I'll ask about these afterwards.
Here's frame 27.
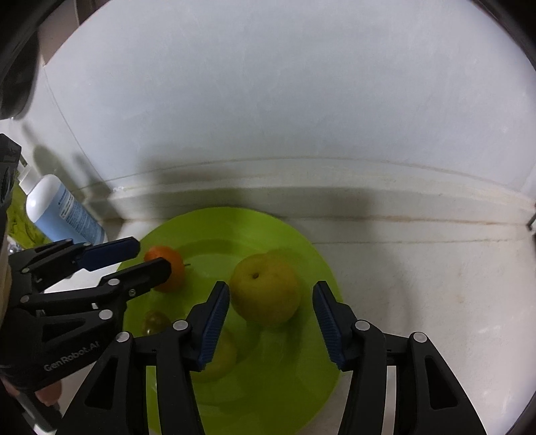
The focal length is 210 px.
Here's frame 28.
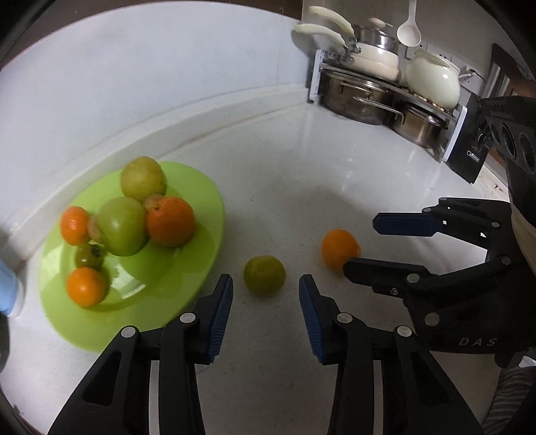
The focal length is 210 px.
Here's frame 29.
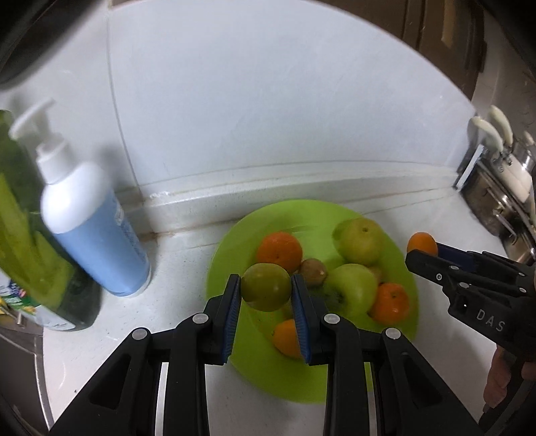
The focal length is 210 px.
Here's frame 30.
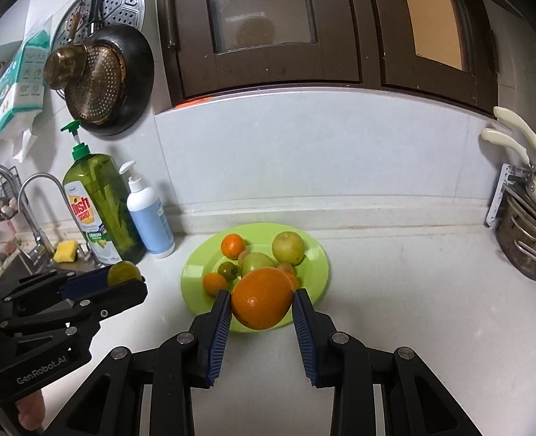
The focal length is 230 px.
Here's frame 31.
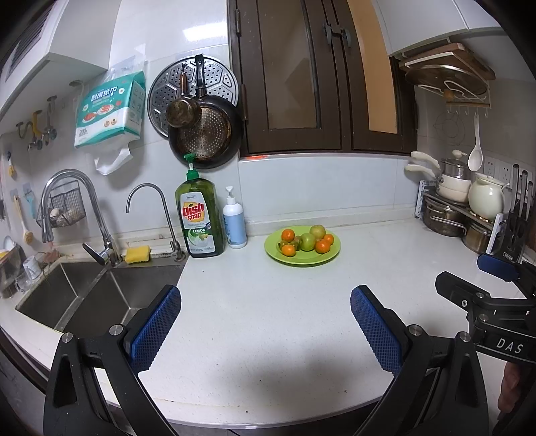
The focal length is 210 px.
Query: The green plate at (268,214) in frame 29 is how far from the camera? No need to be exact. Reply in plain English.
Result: The green plate at (268,214) in frame 29 appears at a camera distance of 23 centimeters.
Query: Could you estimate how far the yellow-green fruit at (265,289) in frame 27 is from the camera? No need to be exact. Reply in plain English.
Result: The distance from the camera to the yellow-green fruit at (265,289) in frame 27 is 11 centimeters.
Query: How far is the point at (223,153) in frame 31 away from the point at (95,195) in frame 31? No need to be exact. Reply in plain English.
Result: The point at (223,153) in frame 31 and the point at (95,195) in frame 31 are 46 centimeters apart.
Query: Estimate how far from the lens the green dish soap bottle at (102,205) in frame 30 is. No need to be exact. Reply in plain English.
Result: The depth of the green dish soap bottle at (102,205) in frame 30 is 31 centimeters.
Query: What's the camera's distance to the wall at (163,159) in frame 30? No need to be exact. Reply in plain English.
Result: The wall at (163,159) in frame 30 is at a depth of 38 centimeters.
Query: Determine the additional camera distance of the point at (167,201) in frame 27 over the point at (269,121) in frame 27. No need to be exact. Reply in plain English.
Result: From the viewpoint, the point at (167,201) in frame 27 is farther than the point at (269,121) in frame 27 by approximately 6 centimeters.
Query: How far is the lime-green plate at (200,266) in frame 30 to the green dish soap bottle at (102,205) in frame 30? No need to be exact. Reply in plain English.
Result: Taking depth into account, the lime-green plate at (200,266) in frame 30 and the green dish soap bottle at (102,205) in frame 30 are 20 centimeters apart.
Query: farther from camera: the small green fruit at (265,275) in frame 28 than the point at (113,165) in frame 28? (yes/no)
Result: No.
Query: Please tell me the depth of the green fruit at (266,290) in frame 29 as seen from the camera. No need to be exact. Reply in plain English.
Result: The green fruit at (266,290) in frame 29 lies at roughly 11 centimeters from the camera.
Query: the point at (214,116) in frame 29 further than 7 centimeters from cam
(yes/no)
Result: Yes.
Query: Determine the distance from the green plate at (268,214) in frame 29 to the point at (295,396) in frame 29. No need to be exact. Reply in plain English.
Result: Taking depth into account, the green plate at (268,214) in frame 29 and the point at (295,396) in frame 29 are 18 centimeters apart.
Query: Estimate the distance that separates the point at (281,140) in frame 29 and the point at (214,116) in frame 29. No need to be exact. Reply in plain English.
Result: The distance separating the point at (281,140) in frame 29 and the point at (214,116) in frame 29 is roughly 7 centimeters.
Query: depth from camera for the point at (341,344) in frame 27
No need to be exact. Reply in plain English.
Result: The depth of the point at (341,344) in frame 27 is 7 centimeters.
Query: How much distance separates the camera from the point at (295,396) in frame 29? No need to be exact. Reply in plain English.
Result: The scene depth at the point at (295,396) in frame 29 is 11 centimeters.
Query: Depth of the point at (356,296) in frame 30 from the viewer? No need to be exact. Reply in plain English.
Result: Seen from the camera, the point at (356,296) in frame 30 lies at a depth of 28 centimeters.
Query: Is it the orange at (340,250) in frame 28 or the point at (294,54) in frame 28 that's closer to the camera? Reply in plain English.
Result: Of the orange at (340,250) in frame 28 and the point at (294,54) in frame 28, the camera is closer to the orange at (340,250) in frame 28.
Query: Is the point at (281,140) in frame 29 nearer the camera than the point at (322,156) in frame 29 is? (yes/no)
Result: Yes.
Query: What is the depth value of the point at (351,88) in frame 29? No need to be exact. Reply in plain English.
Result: The photo places the point at (351,88) in frame 29 at a depth of 17 centimeters.
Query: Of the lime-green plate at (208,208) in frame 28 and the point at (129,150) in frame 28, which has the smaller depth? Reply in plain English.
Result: When the lime-green plate at (208,208) in frame 28 and the point at (129,150) in frame 28 are compared by distance to the camera, the closer is the lime-green plate at (208,208) in frame 28.
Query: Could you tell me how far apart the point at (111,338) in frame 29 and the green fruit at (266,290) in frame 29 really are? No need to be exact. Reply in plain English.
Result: The estimated distance from the green fruit at (266,290) in frame 29 to the point at (111,338) in frame 29 is 17 centimeters.
